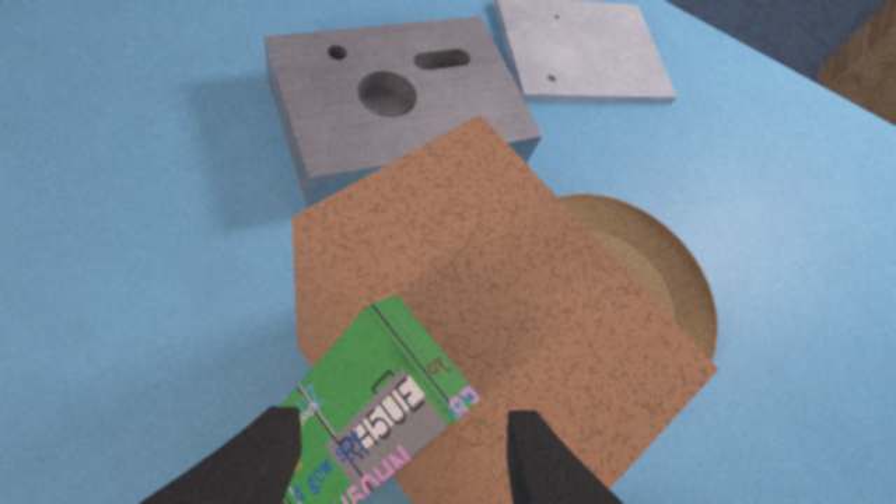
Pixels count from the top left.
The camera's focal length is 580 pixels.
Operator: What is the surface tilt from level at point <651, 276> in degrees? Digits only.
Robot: 1
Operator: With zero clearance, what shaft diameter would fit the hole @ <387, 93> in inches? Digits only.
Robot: 1.6
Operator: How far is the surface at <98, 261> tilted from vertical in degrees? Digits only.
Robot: 90
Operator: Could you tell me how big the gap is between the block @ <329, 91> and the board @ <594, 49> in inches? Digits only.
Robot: 1.0
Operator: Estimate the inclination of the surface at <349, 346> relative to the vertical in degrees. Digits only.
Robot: 33
